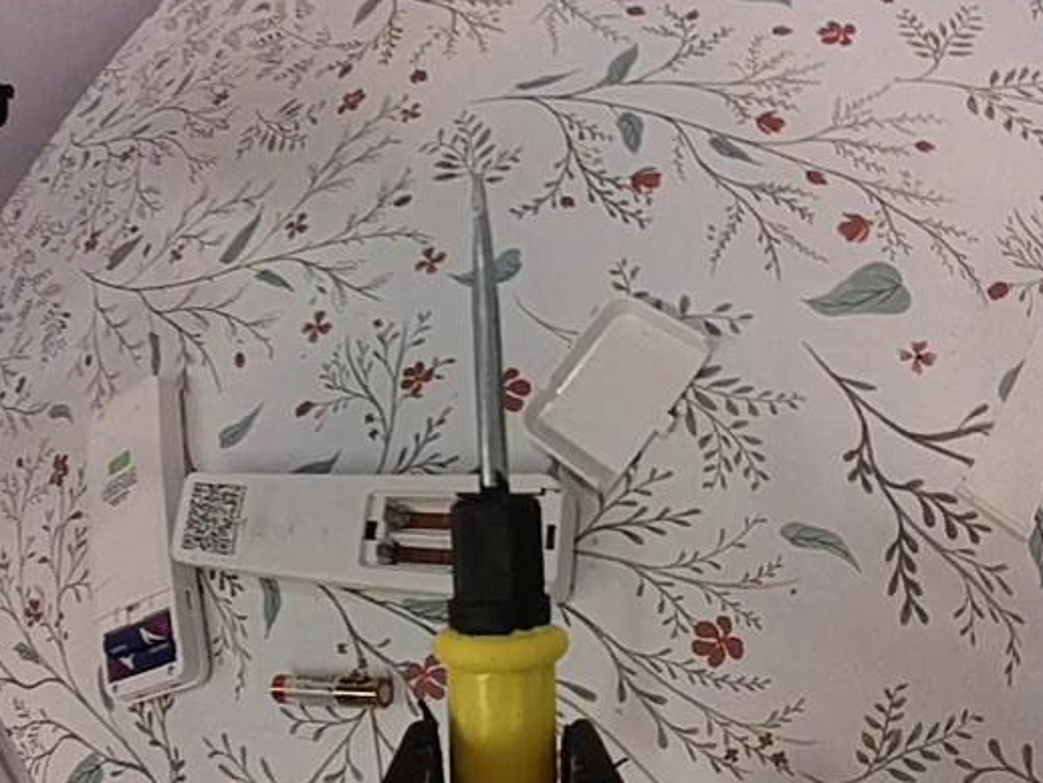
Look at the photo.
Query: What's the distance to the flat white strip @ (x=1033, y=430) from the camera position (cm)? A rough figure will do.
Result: 16 cm.
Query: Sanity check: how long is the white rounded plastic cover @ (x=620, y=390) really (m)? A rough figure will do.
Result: 0.06 m.
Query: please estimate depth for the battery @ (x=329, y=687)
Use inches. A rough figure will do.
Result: 8 in.
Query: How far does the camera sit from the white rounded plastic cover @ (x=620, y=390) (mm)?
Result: 211 mm.
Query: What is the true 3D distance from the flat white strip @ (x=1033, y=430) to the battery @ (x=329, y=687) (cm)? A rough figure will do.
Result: 23 cm.
